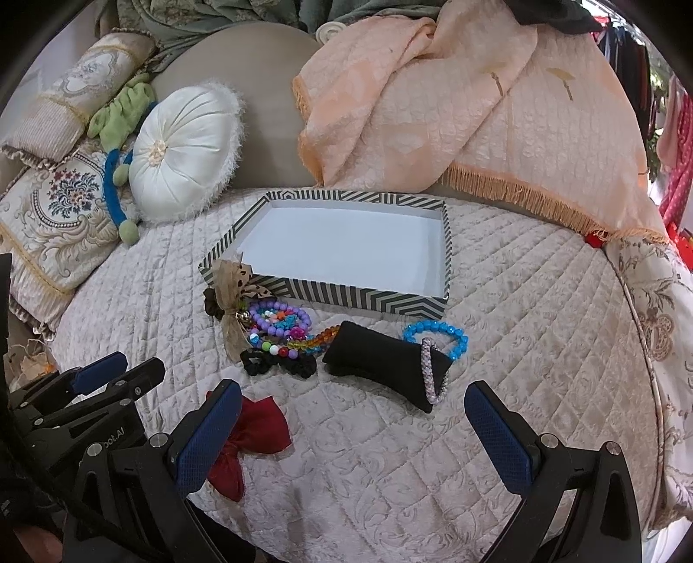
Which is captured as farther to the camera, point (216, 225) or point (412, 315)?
point (216, 225)

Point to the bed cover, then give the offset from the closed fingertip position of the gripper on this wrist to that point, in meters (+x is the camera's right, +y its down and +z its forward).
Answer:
[497,328], offset (0.169, -0.012, 0.142)

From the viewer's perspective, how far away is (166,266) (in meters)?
0.406

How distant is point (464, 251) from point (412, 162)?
0.210 m

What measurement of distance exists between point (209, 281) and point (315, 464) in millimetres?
284

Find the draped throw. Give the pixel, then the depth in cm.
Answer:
[476, 108], 32.9 cm

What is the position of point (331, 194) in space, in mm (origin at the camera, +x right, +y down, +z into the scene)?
(-31, -200, 441)

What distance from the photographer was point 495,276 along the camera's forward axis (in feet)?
1.074

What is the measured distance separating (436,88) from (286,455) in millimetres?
592

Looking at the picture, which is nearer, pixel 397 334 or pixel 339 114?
pixel 397 334

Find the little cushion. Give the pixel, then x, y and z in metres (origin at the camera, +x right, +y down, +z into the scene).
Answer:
[381, 359], at (0.028, 0.044, 0.222)

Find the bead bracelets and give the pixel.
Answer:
(277, 323)

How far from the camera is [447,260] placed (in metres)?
0.315

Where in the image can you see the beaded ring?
[438,341]

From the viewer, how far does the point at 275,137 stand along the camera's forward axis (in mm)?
526

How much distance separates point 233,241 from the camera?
395 mm

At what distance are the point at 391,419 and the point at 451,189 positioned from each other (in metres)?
0.442

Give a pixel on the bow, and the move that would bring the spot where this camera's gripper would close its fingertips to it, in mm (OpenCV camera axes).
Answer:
[254, 431], offset (-79, 65, 64)

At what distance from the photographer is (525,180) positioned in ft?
1.264

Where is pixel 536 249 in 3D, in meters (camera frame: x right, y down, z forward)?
(0.314, -0.097, 0.360)

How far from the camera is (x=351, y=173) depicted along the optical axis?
1.658 feet

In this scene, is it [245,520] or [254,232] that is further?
[254,232]

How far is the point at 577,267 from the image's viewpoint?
33.0 centimetres
